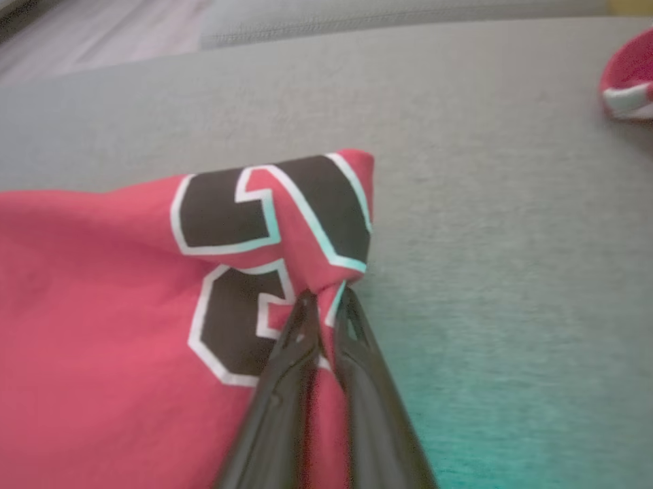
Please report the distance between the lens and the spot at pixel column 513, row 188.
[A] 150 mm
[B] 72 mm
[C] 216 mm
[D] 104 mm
A
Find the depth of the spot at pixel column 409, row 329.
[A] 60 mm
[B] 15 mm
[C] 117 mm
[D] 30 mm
C
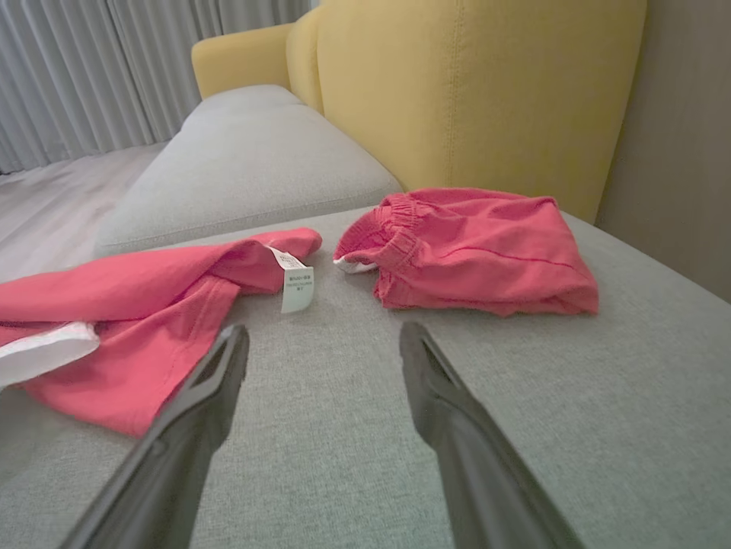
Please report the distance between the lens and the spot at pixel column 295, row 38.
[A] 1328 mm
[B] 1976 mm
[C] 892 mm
B
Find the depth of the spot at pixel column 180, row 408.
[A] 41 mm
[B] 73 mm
B
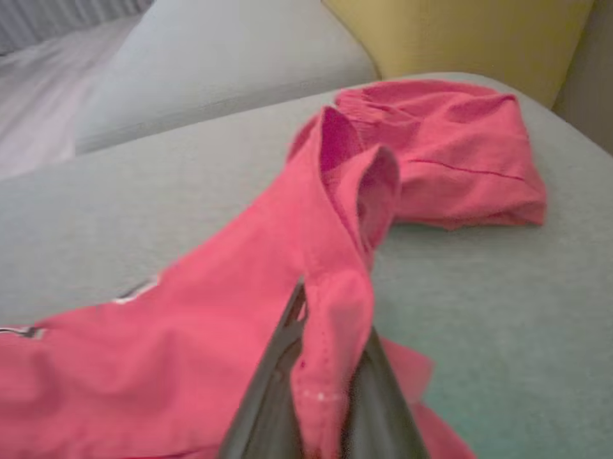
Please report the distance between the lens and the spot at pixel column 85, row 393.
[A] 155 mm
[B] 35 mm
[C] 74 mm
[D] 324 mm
A
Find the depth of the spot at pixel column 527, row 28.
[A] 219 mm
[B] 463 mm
B
